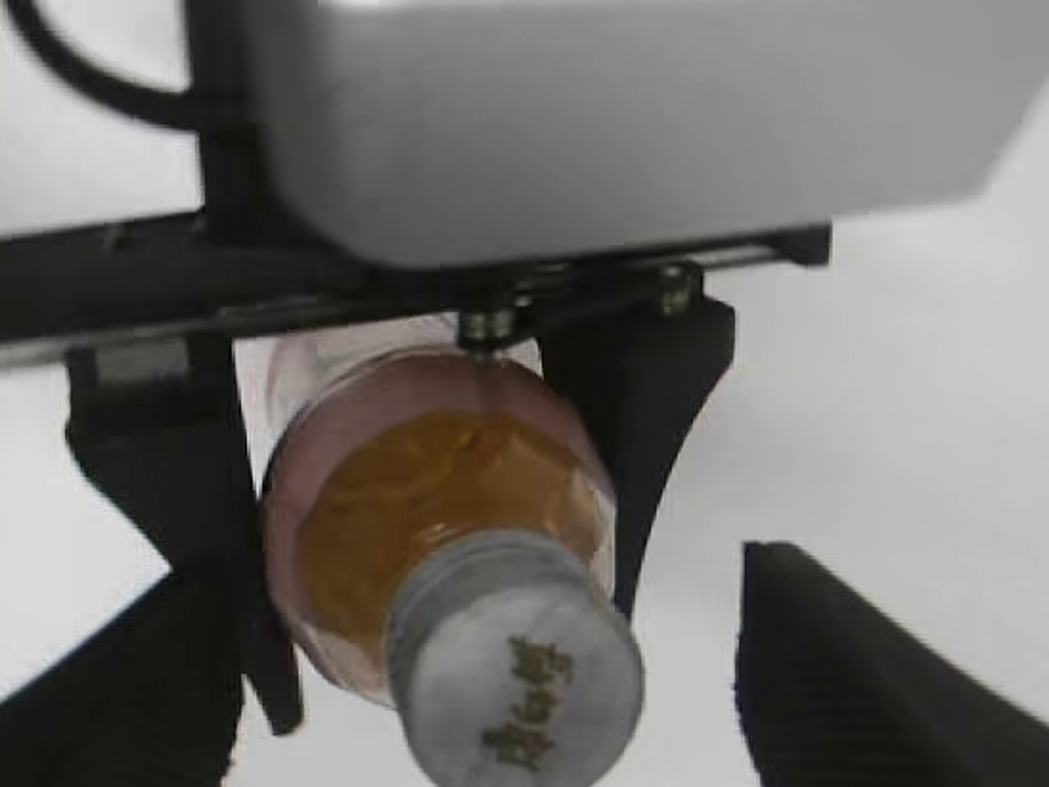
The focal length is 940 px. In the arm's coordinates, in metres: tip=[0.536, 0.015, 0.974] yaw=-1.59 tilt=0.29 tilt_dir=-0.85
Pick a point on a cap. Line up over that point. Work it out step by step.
Cap: at (515, 669)
Where the gripper would land: (497, 620)
Gap right in the picture ≈ -0.001 m
Gap up in the picture ≈ 0.002 m
Picture right, in the arm's axes = (cos(yaw), sin(yaw)) = (cos(-1.59), sin(-1.59)) = (-0.019, -1.000)
Picture up, in the arm's axes = (-sin(yaw), cos(yaw)) = (1.000, -0.019)
Move = gap right × picture right + gap up × picture up = -0.001 × (-0.019, -1.000) + 0.002 × (1.000, -0.019) = (0.002, 0.001) m
New position = tip + move = (0.536, 0.015) + (0.002, 0.001) = (0.538, 0.016) m
Distance to move = √(0.002² + 0.001²) = 0.002 m
Lined up before moving (within 0.02 m)? 0.002 < 0.02, so yes
